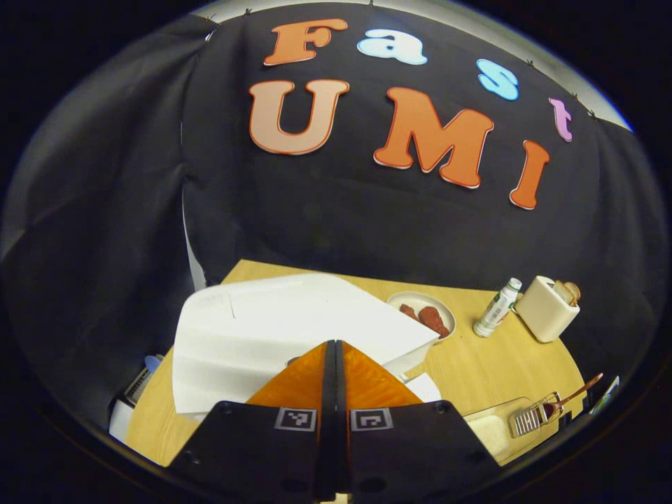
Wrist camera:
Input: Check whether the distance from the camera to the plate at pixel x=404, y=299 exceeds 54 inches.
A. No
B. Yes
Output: A
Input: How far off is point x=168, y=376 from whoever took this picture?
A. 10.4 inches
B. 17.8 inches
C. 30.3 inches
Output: A
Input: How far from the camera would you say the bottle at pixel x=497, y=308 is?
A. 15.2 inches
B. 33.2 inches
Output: A
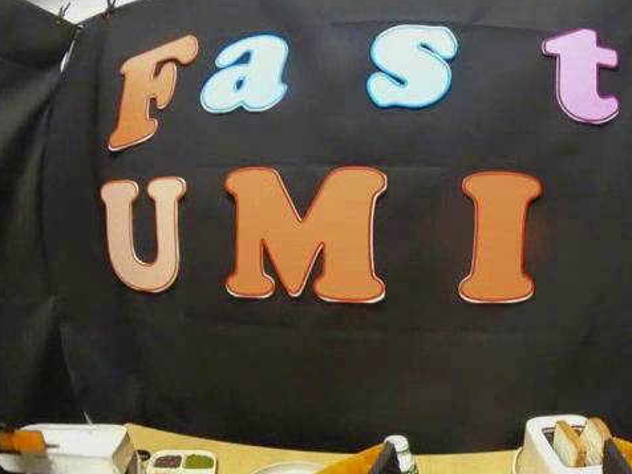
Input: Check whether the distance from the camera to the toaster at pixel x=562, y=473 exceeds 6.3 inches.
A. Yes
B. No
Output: A
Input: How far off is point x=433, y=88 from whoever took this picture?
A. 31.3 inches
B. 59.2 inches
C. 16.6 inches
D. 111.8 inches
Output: A
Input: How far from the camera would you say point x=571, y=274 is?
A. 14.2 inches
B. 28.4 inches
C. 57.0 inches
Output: B
